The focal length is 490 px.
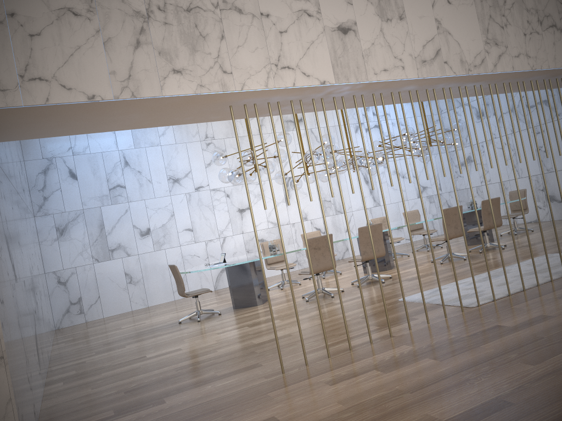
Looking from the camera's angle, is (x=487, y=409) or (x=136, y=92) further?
(x=136, y=92)

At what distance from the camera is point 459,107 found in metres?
14.9

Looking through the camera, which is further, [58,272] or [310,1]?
[58,272]

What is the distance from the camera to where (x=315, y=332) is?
5.63 metres

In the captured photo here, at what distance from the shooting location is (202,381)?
15.0ft

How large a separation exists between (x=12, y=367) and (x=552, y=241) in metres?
8.95

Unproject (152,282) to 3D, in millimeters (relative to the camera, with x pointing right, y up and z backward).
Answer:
(-3029, -1698, -11454)

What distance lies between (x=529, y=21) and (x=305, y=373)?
4.79m

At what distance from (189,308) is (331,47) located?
662cm

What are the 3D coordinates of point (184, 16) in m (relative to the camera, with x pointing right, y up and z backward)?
(-0.80, 1.60, -4.03)

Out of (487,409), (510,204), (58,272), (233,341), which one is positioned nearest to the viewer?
(487,409)

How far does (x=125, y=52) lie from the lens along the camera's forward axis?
3.80 meters

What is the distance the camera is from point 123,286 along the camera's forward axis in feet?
36.7

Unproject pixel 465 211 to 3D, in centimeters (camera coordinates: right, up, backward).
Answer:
(363, -3, -958)

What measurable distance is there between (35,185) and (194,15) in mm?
8168

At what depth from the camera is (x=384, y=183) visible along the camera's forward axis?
567 inches

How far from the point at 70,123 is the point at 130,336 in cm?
469

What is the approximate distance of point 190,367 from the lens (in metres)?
5.17

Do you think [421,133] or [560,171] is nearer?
[560,171]

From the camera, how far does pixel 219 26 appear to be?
4142 mm

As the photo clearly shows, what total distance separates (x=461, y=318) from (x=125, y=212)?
8500 millimetres

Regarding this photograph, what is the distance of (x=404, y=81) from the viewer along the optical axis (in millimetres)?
5021

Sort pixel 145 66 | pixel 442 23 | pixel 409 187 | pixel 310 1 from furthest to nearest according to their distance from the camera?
pixel 409 187 → pixel 442 23 → pixel 310 1 → pixel 145 66
